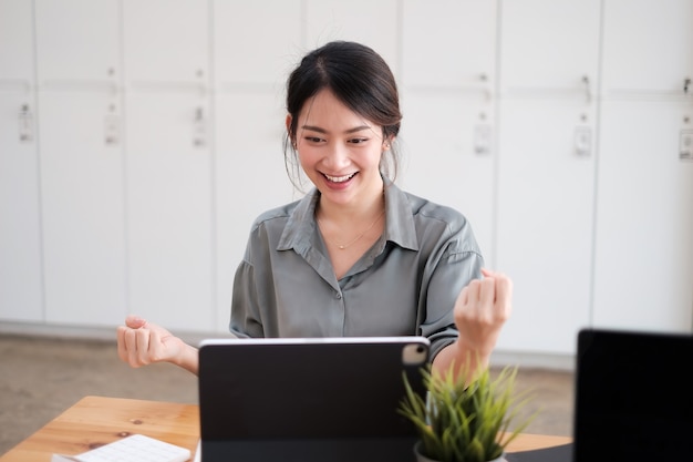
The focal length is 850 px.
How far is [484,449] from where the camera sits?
973mm

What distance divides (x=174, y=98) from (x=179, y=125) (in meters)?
0.13

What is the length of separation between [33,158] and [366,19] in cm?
179

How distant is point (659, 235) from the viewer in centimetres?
361

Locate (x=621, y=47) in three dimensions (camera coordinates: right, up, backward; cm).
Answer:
(114, 76, -354)

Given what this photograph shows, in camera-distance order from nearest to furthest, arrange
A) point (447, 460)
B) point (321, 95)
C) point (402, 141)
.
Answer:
point (447, 460) → point (321, 95) → point (402, 141)

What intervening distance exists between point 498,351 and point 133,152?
1.95 m

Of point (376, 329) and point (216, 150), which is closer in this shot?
point (376, 329)

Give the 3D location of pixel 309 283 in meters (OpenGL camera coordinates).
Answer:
(-0.07, -0.10, -1.66)

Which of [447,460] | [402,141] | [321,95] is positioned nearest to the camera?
[447,460]

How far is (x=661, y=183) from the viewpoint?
11.8ft

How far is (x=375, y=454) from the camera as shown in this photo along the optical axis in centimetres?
104

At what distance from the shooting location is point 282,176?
3900 millimetres

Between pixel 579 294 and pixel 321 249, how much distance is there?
2.31 meters

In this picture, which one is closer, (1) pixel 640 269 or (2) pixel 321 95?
(2) pixel 321 95

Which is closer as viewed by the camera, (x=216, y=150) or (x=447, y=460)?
(x=447, y=460)

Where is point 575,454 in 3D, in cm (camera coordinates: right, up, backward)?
(22, -21, -81)

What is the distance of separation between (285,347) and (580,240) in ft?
9.42

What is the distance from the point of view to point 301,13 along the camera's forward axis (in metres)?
3.81

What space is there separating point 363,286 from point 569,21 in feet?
7.65

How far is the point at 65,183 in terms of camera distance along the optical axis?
4164 mm

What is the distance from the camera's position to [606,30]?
3533 millimetres

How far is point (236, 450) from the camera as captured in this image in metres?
1.04
